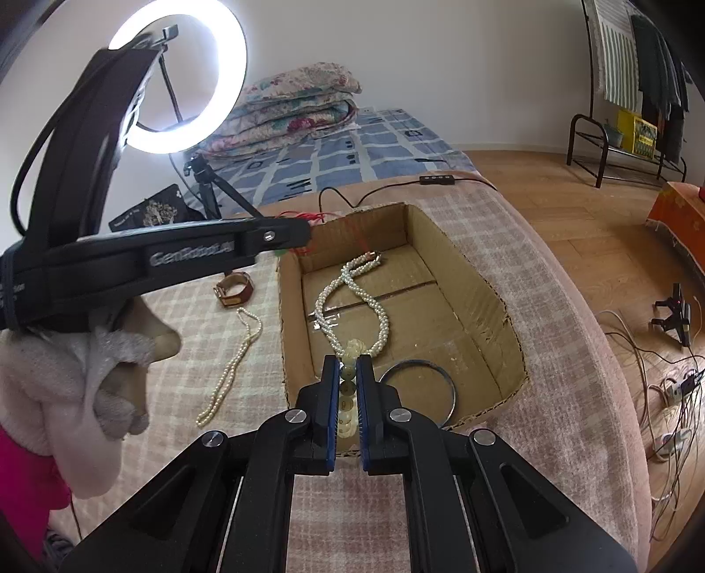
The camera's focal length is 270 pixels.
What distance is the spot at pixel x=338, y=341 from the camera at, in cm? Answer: 26.8
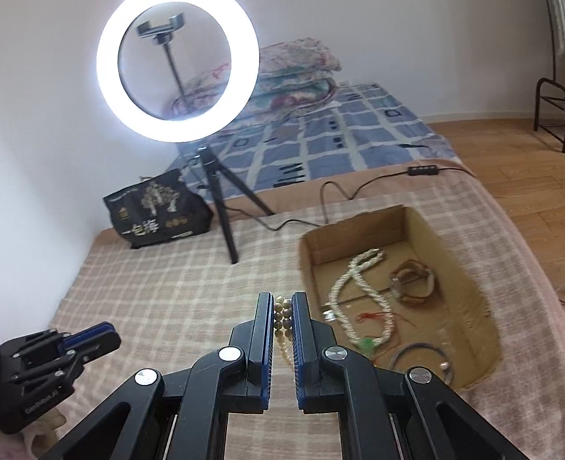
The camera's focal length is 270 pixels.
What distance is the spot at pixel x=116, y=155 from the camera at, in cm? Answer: 79.5
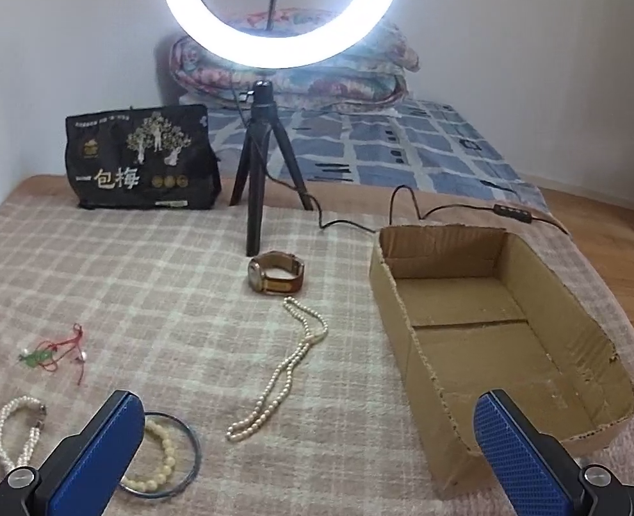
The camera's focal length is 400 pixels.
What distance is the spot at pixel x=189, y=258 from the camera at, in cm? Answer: 44.3
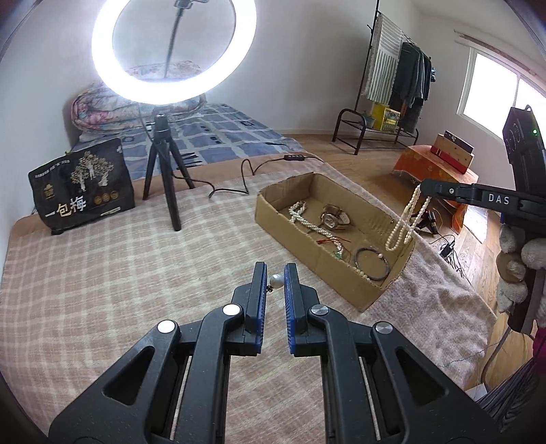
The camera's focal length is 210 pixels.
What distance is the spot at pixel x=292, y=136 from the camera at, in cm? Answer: 191.5
